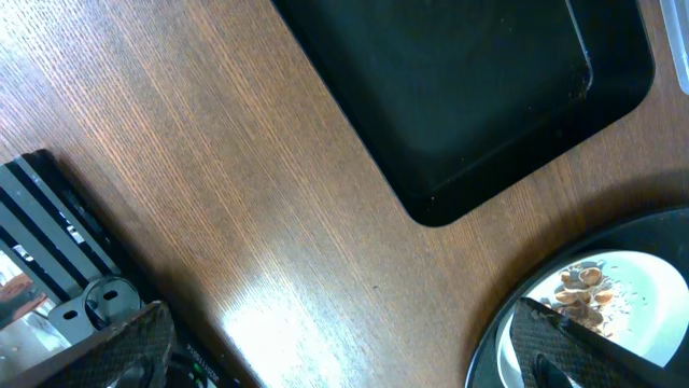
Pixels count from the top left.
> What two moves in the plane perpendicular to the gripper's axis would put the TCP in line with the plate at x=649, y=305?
right: 295 millimetres, down: 171 millimetres
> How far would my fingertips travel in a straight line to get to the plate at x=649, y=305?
388 millimetres
